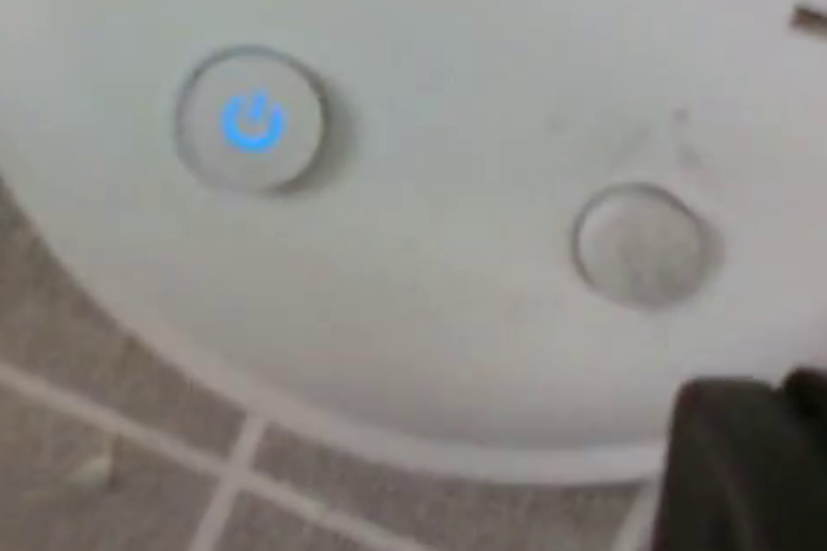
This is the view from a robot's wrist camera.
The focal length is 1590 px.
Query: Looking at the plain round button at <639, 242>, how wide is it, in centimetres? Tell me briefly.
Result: The true width of the plain round button at <639, 242> is 1.5 centimetres.
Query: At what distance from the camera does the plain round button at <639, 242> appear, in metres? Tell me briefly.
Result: The depth of the plain round button at <639, 242> is 0.169 metres.
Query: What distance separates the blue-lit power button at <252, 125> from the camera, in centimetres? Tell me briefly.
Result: The distance between the lens and the blue-lit power button at <252, 125> is 16.9 centimetres.
